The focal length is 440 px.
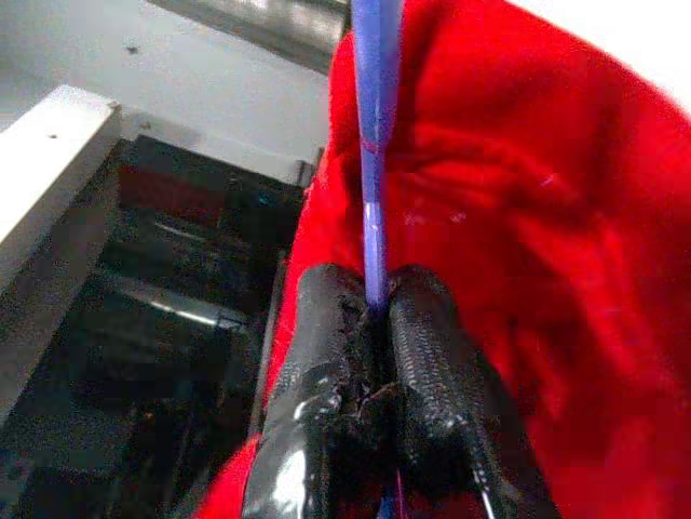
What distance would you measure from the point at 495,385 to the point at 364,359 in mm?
19

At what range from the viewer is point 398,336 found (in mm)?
70

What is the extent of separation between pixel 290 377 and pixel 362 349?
1.2 centimetres

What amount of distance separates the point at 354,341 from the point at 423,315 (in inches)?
0.50

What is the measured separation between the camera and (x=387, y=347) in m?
0.075

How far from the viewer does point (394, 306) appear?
7.9 cm

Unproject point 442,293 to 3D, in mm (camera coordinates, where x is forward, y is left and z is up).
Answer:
(82, -18, -7)

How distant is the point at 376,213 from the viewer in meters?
0.085

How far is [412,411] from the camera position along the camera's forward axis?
60 mm

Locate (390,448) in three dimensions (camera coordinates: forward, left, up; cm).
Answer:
(6.3, -0.6, -2.8)

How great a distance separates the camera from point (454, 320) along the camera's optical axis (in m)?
0.074

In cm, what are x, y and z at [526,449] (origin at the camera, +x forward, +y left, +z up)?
(5.7, -2.3, -2.5)

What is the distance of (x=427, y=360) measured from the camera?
0.209 feet

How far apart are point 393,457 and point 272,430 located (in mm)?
19

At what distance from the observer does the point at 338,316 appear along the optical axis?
7.2cm

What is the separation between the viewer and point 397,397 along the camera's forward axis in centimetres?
6.3
